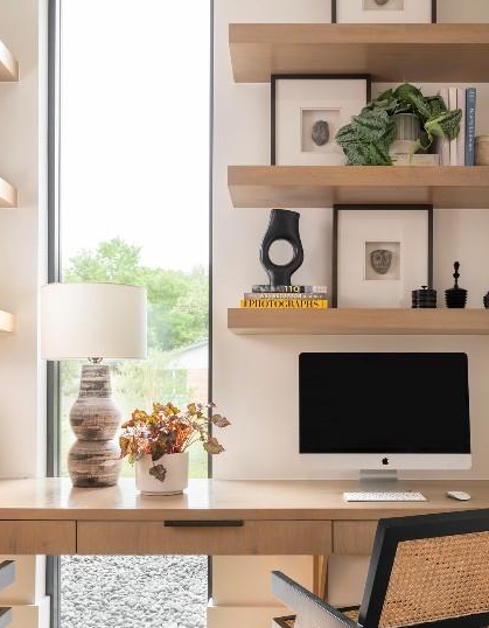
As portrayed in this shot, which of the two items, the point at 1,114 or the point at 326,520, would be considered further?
the point at 1,114

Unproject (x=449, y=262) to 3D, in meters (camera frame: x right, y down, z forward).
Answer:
(0.80, -0.20, 2.86)

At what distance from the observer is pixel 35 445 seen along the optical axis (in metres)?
2.88

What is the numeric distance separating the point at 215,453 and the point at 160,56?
1.68 m

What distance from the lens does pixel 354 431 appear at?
2581 mm

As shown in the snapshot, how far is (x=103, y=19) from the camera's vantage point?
3.12 meters

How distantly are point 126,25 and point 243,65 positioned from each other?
64cm

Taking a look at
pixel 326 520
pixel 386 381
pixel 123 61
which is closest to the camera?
pixel 326 520

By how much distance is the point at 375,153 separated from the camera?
2593mm

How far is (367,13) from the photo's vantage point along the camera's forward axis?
2834 millimetres

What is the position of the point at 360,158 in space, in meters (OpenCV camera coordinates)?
(0.40, -0.54, 2.61)

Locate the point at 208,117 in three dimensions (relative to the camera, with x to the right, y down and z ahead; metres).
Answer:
(-0.15, -0.80, 3.08)

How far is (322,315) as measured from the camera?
2.54m

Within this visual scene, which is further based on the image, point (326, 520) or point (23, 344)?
point (23, 344)

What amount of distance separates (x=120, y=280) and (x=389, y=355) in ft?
3.72

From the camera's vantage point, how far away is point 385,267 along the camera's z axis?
9.16ft

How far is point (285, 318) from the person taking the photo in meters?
2.55

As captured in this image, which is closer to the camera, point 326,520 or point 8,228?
point 326,520

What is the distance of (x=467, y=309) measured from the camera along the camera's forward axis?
2548 millimetres

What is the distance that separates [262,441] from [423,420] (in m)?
0.63

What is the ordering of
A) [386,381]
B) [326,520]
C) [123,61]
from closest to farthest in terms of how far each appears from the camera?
[326,520] < [386,381] < [123,61]

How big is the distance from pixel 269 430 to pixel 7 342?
1.07m

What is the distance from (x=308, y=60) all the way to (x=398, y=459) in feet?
4.84
